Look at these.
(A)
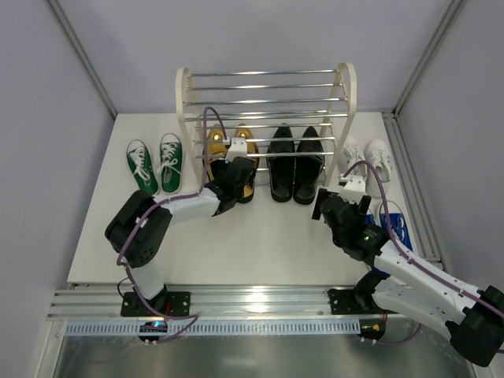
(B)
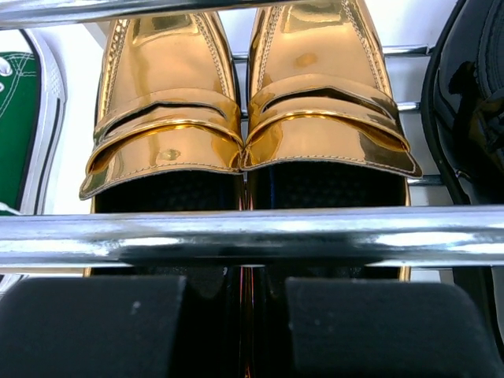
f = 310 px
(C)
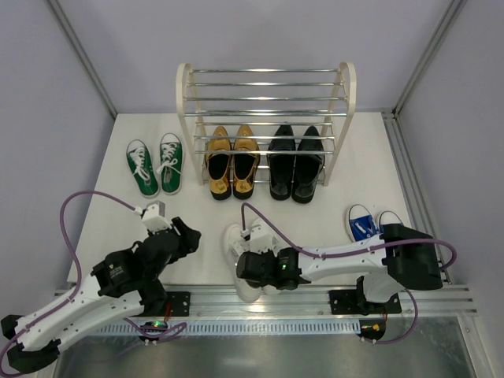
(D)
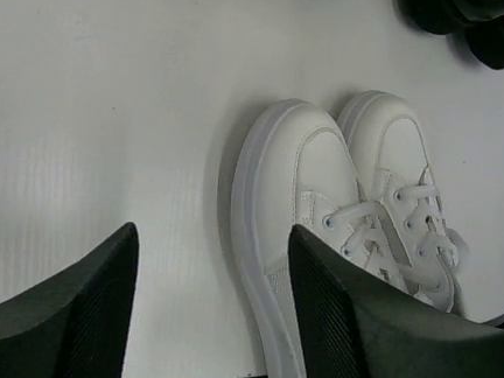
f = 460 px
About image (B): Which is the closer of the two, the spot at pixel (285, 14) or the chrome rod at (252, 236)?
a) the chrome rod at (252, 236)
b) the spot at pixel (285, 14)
a
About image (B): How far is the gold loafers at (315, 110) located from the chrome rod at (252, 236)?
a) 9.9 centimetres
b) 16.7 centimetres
a
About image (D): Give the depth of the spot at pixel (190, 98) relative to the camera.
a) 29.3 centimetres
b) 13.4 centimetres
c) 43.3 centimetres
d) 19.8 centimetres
a
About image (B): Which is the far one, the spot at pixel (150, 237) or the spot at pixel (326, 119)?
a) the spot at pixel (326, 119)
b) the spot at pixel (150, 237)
a
